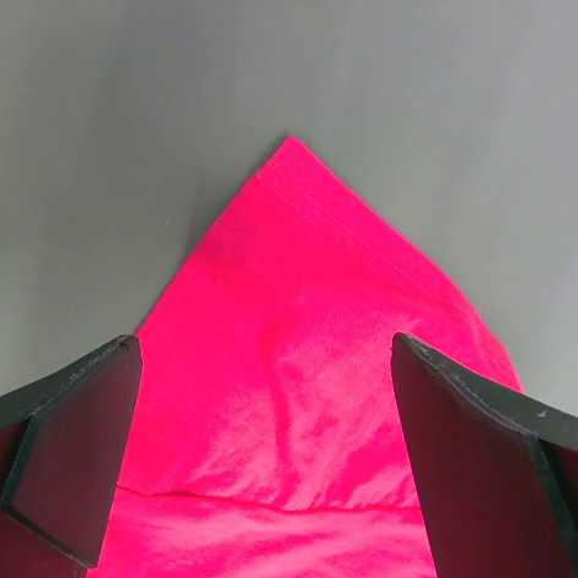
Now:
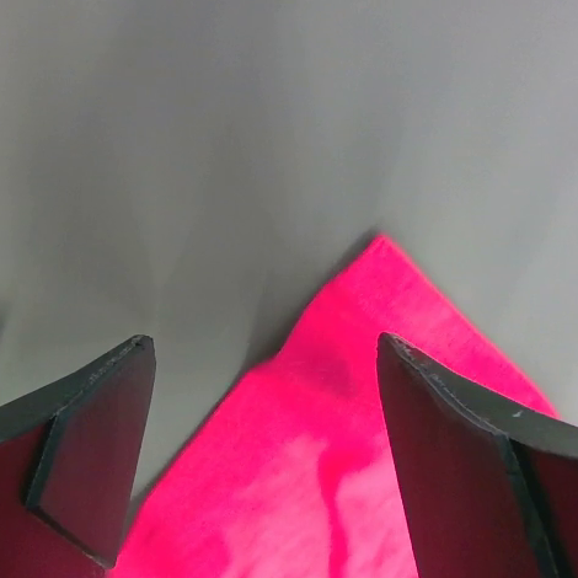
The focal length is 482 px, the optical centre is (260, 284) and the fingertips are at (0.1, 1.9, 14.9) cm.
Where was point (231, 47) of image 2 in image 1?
out of view
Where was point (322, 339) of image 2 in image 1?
[250, 224]
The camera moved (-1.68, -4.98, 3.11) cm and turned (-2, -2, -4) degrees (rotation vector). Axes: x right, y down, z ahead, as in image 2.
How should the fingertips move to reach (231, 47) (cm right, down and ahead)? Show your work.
In image 1: out of view, so can't triangulate
Depth: about 14.1 cm
Right of the camera = (x - centre x) * depth / focal length = (231 - 260) * 14.1 / 482 = -0.8 cm
Down from the camera = (y - centre y) * depth / focal length = (47 - 284) * 14.1 / 482 = -6.9 cm
Offset = (right, down, depth) - fingertips = (-0.8, -6.9, 14.1) - (0.1, 1.9, 14.9) = (-0.9, -8.8, -0.8) cm
Between the fingers? no
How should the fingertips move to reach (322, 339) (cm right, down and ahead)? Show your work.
In image 1: (250, 224)
Lens distortion: small
Without the rotation = (250, 224) rotated by (2, 2, 4) degrees = (272, 207)
Parallax in y = 207 - 339 = -132 px
Pixels from centre = 207 - 284 = -77 px
Depth = (focal length * move down - pixels from centre * move ahead) / parallax = (482 * (-4.98) - (-77) * 3.11) / (-132) = (-2400.36 - (-239.47)) / (-132) = -2160.89 / (-132) = 16.4 cm
Right of the camera = (x - centre x) * depth / focal length = (322 - 260) * 16.4 / 482 = 2.1 cm
Down from the camera = (y - centre y) * depth / focal length = (339 - 284) * 16.4 / 482 = 1.9 cm
Offset = (right, down, depth) - fingertips = (2.1, 1.9, 16.4) - (0.1, 1.9, 14.9) = (2.0, 0.0, 1.5) cm
Between the fingers? maybe
